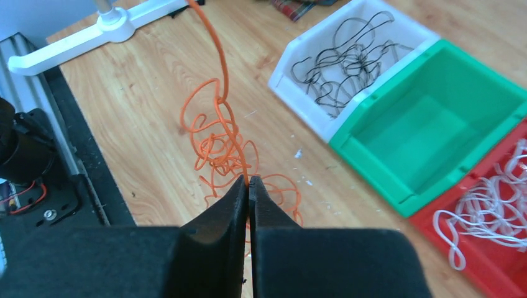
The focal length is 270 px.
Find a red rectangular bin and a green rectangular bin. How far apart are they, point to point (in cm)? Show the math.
Red rectangular bin: pixel (494, 269), depth ≈ 24.9 cm
Green rectangular bin: pixel (416, 136), depth ≈ 35.4 cm
Difference across the image ≈ 13.1 cm
Depth difference = 35.4 - 24.9 = 10.5 cm
Straight-line distance = √(difference across the image² + depth difference²) = √(13.1² + 10.5²) = 16.8 cm
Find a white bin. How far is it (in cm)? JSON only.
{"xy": [372, 52], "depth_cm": 40.4}
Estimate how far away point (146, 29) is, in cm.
48.8
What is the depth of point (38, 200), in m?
0.36
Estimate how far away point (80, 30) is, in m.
0.50
